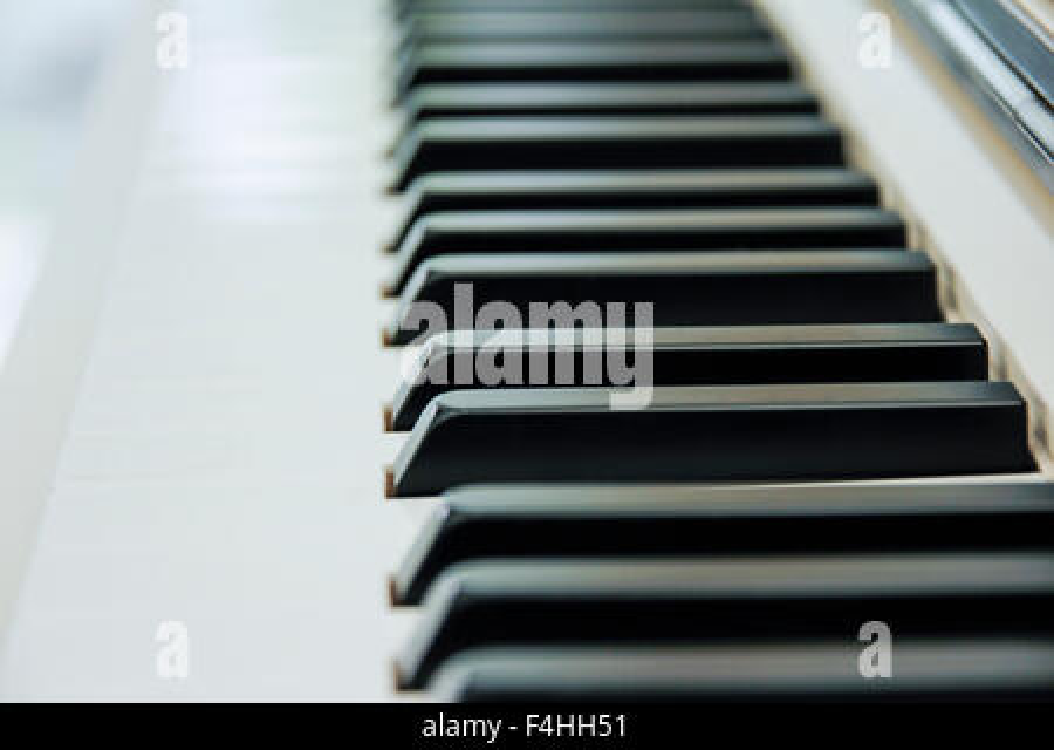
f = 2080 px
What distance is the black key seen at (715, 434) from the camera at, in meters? 0.309 m
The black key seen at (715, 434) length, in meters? 0.092 m
